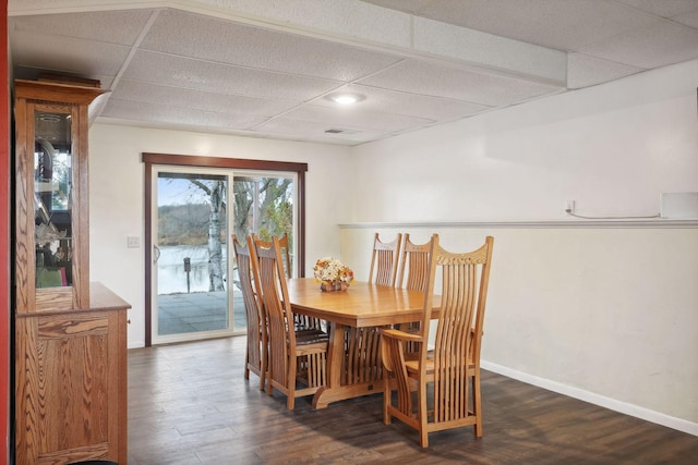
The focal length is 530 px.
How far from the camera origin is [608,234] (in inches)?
141

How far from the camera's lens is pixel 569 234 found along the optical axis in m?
3.83

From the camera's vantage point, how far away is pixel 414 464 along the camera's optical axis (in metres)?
2.71

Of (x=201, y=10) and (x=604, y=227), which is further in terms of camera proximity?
(x=604, y=227)

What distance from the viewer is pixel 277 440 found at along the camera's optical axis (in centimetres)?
302

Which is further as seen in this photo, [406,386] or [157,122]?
[157,122]

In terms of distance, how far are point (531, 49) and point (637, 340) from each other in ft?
6.55

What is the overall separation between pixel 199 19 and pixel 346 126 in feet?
9.50

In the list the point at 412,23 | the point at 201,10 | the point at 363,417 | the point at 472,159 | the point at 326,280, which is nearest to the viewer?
the point at 201,10

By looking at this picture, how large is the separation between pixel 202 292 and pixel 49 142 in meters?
3.32

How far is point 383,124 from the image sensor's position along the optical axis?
16.8 ft

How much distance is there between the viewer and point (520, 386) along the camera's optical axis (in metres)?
4.06

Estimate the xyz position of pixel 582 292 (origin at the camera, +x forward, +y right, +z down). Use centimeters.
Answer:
(375, 167, 43)

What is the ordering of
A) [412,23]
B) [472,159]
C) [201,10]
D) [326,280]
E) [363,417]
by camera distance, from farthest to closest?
1. [472,159]
2. [326,280]
3. [363,417]
4. [412,23]
5. [201,10]

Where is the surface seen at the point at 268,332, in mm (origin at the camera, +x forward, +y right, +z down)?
(3893, -594, 744)

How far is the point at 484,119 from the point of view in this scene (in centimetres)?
464

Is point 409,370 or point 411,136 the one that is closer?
point 409,370

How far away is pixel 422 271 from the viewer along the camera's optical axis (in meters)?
4.24

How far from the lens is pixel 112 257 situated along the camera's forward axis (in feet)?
17.2

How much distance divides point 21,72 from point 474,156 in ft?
11.5

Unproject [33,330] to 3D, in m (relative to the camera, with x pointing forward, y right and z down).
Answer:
(2.50, -1.50, 0.47)

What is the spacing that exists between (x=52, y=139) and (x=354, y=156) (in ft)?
13.9

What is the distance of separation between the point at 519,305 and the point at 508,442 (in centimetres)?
147
